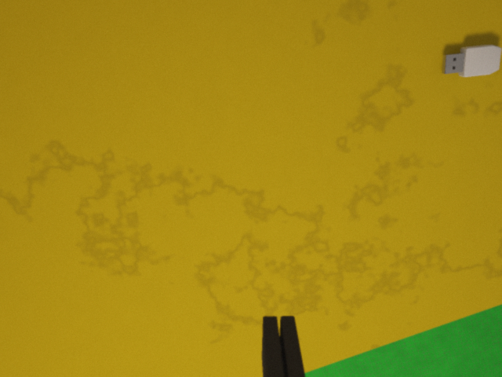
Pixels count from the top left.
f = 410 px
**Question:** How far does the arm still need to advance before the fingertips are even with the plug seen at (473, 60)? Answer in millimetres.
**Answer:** 186

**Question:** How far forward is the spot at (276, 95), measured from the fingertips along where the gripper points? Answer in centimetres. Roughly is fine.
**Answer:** 19

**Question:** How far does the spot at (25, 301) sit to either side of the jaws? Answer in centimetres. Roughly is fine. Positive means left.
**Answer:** 19

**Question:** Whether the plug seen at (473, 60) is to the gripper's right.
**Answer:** Yes

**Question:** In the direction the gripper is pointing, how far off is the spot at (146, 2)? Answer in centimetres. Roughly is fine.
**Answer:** 19

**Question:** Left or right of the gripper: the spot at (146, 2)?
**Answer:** left

